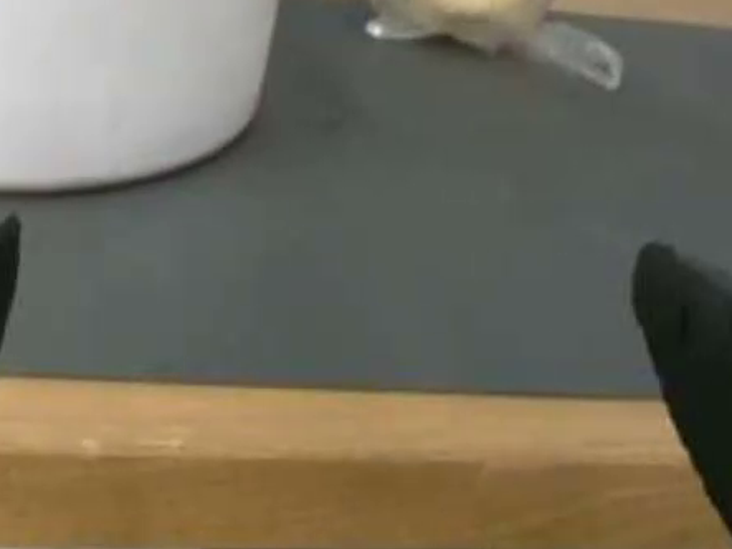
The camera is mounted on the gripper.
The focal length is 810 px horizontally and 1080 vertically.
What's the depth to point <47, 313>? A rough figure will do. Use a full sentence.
The depth of point <47, 313> is 22 cm.
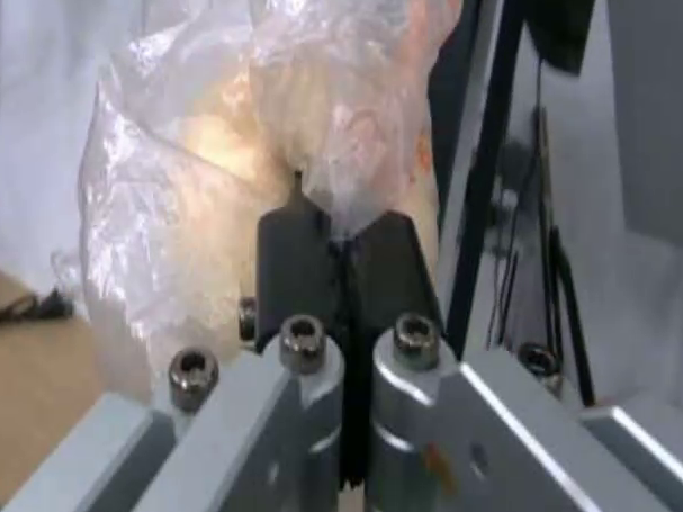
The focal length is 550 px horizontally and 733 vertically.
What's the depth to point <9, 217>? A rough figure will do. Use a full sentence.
The depth of point <9, 217> is 75 cm.
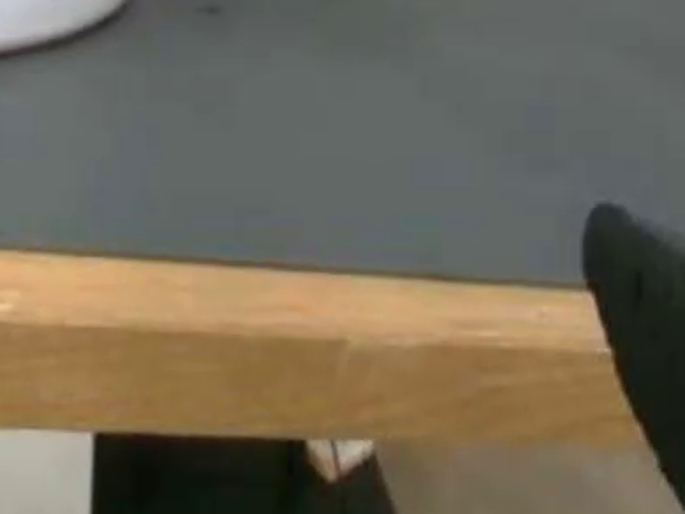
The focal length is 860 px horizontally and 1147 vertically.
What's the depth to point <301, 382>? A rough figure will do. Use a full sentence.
The depth of point <301, 382> is 21 cm.
